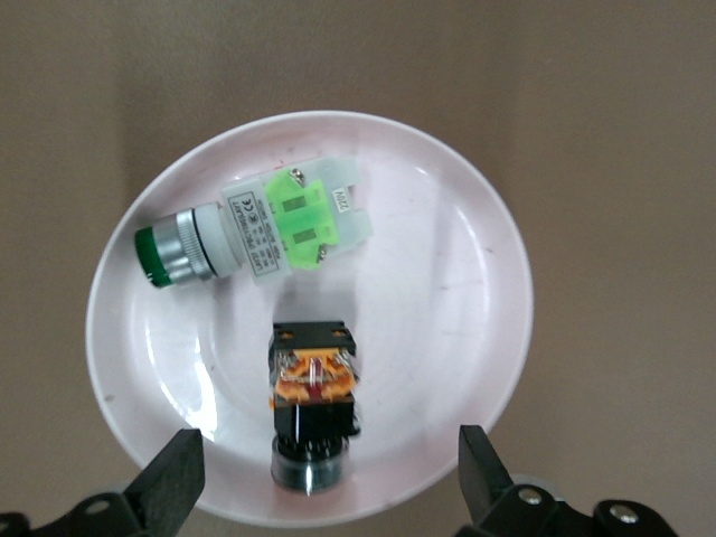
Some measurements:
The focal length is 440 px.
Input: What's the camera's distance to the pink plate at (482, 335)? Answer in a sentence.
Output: The distance from the camera to the pink plate at (482, 335) is 214 mm.
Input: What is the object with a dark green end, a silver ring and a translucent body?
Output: An electrical push-button switch
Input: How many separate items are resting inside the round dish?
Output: There are two items resting inside the round dish.
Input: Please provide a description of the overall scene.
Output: A pale, round plate rests on a plain brown surface and holds a pair of electrical switch components. One has a green cap with a translucent and bright green body, while the other is mostly black with an orange section. Two black gripper fingers extend into view from the bottom corners.
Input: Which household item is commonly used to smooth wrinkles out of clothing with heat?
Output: A clothes iron
